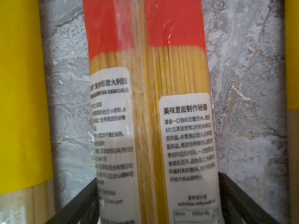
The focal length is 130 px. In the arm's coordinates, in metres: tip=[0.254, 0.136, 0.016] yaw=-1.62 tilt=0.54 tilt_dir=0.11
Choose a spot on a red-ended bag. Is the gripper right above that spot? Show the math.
Red-ended bag: pixel (150, 58)
Going straight down, the gripper lands at: (158, 181)
Error right in the picture ≈ -0.003 m
Error up in the picture ≈ 0.076 m
Picture right, in the arm's axes = (cos(yaw), sin(yaw)) = (cos(-1.62), sin(-1.62)) = (-0.049, -0.999)
Picture up, in the arm's axes = (-sin(yaw), cos(yaw)) = (0.999, -0.049)
Move = error right × picture right + error up × picture up = -0.003 × (-0.049, -0.999) + 0.076 × (0.999, -0.049) = (0.076, -0.001) m
Target = tip + move = (0.254, 0.136) + (0.076, -0.001) = (0.330, 0.135) m
Distance to move = √(0.076² + (-0.001)²) = 0.076 m
Lined up (within 0.02 m)? 0.076 ≥ 0.02, so no
